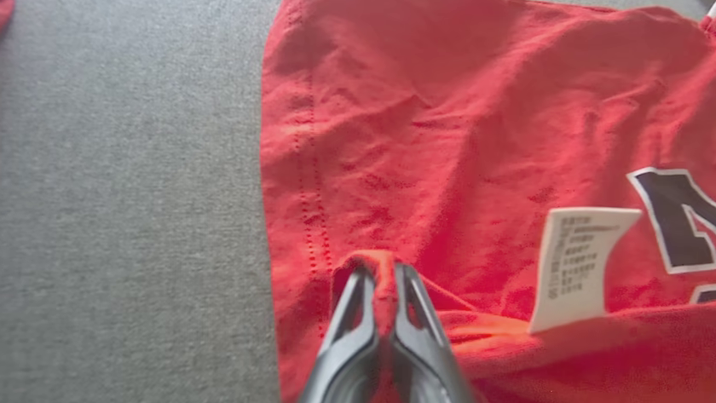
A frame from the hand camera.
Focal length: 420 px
Say how far the surface at column 276, row 401 is from the surface at column 702, row 358. Use metres. No need to be exact.
0.13
What distance separates the surface at column 129, row 87 from the camera? Use metres. No need to be exact.
0.15
Camera-wise, the surface at column 702, row 358 or the surface at column 631, row 190, which is closer?
surface at column 702, row 358
distance camera the surface at column 363, row 285
Use metres. No need to be exact.
0.09
